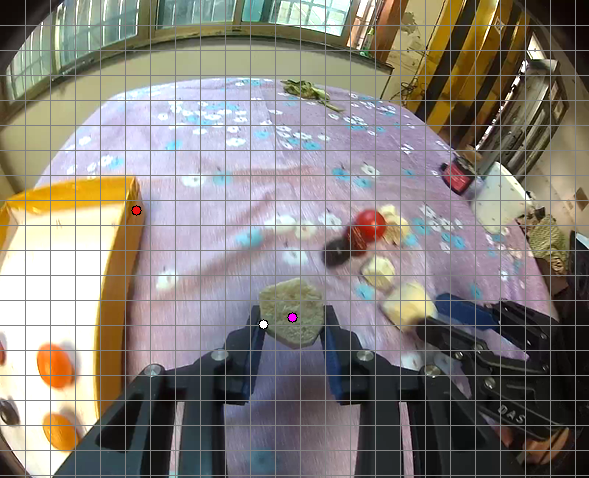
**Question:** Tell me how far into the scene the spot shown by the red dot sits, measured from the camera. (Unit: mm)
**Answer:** approximately 154 mm

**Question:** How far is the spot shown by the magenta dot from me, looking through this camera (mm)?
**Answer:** approximately 98 mm

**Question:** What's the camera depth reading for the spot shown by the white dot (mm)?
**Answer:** approximately 97 mm

